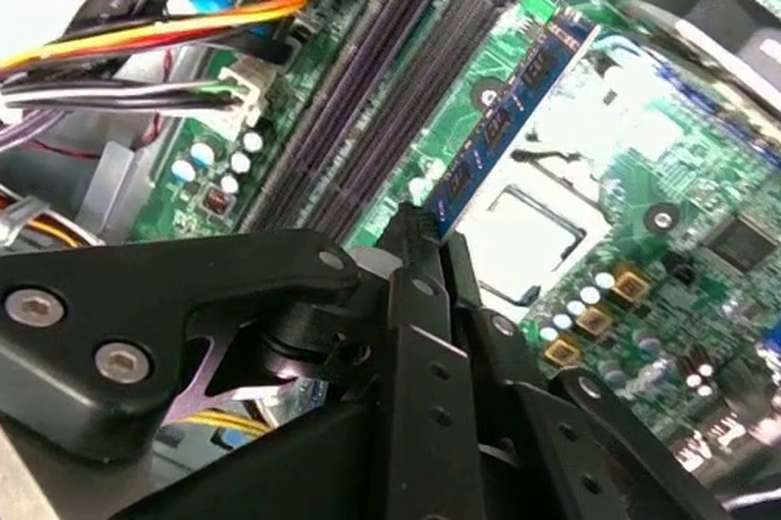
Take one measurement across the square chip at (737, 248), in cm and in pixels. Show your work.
Actual size ≈ 1.5 cm
Edge pixels: (727, 262), (755, 227)
Apparent size = sqrt((755 - 727)^2 + (262 - 227)^2) = 45 px
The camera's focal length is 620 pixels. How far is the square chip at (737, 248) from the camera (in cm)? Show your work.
Distance = focal length * actual size / apparent size = 620 * 1.5 / 45 = 20.7 cm
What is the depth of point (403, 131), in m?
0.202
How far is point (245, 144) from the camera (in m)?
0.198
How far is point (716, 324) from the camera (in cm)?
23.5
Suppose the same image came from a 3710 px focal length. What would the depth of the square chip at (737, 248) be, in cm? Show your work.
Distance = focal length * actual size / apparent size = 3710 * 1.5 / 45 = 123.7 cm
